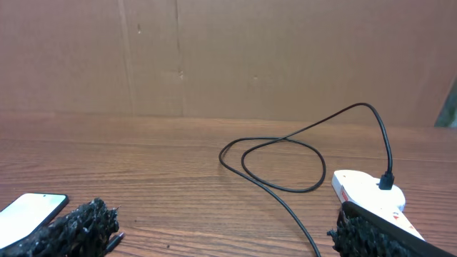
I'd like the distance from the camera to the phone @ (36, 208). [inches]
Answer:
12.9 inches
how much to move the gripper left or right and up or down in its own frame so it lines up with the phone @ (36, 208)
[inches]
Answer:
left: 10.8 inches and down: 6.7 inches
